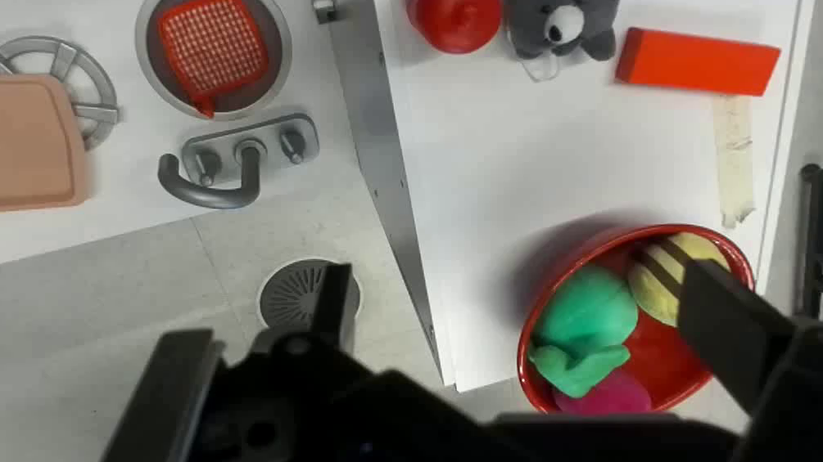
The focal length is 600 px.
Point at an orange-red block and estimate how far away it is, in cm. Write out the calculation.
Pixel: (676, 60)
Edge pixels: (694, 89), (701, 36)
Size in the image = sqrt((701 - 694)^2 + (89 - 36)^2) = 53 px
Physical size: about 3.0 cm
Depth = focal length * physical size / size in the image = 600 * 3.0 / 53 = 34.0 cm
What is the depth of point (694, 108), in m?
0.377
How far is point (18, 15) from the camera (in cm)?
59.3
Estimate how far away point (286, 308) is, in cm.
137.0
